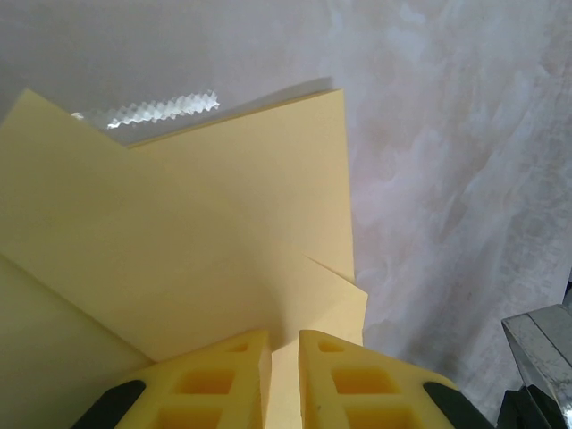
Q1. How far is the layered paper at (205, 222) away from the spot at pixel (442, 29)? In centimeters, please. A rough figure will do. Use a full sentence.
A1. The real-world distance between the layered paper at (205, 222) and the spot at pixel (442, 29) is approximately 10 centimeters.

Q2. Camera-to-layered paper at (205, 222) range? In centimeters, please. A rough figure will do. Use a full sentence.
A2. From where the picture was taken, the layered paper at (205, 222) is about 7 centimeters away.

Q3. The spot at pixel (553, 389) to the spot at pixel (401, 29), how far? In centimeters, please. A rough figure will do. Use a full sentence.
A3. The Euclidean distance from the spot at pixel (553, 389) to the spot at pixel (401, 29) measures 12 centimeters.

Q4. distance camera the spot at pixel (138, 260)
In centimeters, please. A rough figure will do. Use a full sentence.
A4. The spot at pixel (138, 260) lies at roughly 7 centimeters from the camera.

